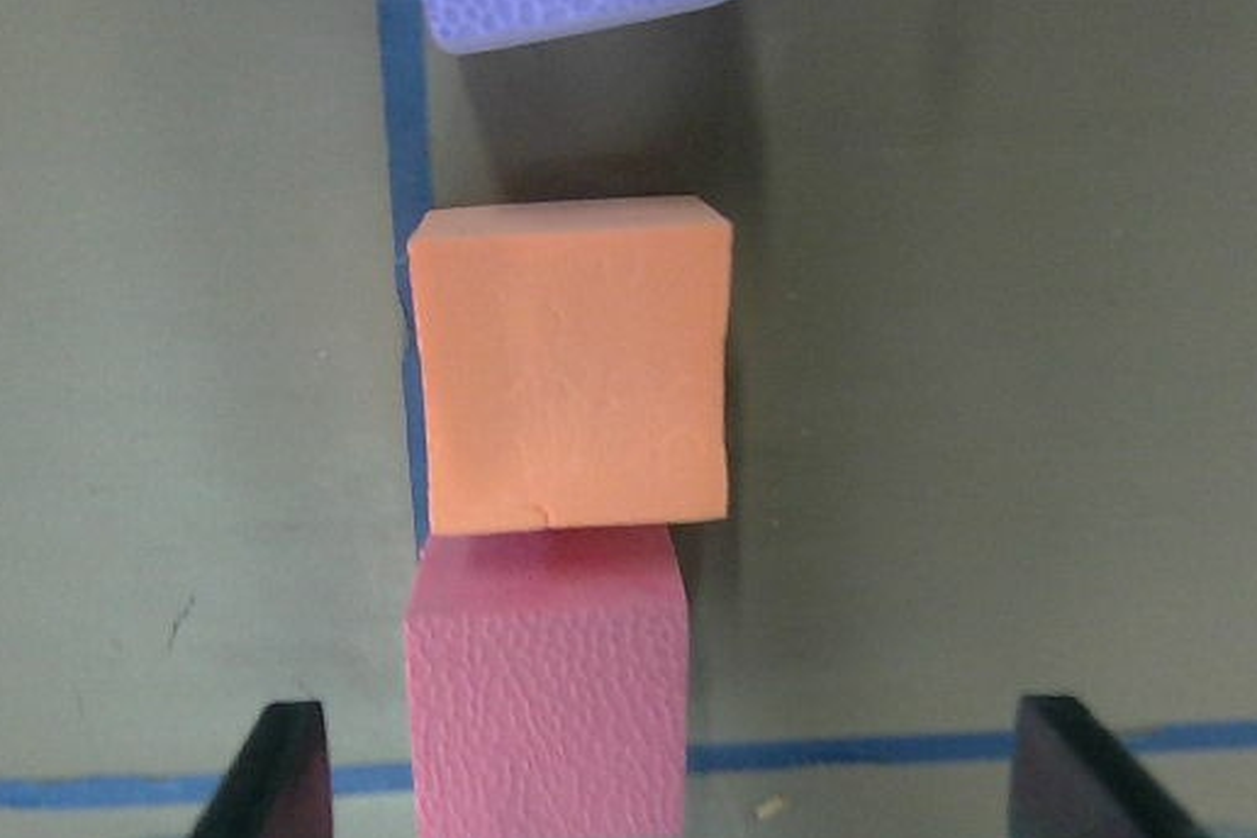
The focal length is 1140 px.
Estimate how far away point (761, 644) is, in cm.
30.7
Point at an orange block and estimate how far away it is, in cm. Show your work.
Location: (571, 320)
Opposite edges: (421, 373), (723, 355)
Size in pixels = √((723 − 421)² + (373 − 355)²) = 303 px
True size ≈ 5.9 cm
Depth = focal length × true size ÷ size in pixels = 1140 × 5.9 ÷ 303 = 22.2 cm
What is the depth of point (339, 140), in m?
0.263
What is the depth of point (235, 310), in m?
0.275
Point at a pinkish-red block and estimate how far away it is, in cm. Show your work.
Location: (544, 637)
Opposite edges: (410, 691), (685, 682)
Size in pixels = √((685 − 410)² + (691 − 682)²) = 275 px
True size ≈ 5.9 cm
Depth = focal length × true size ÷ size in pixels = 1140 × 5.9 ÷ 275 = 24.5 cm
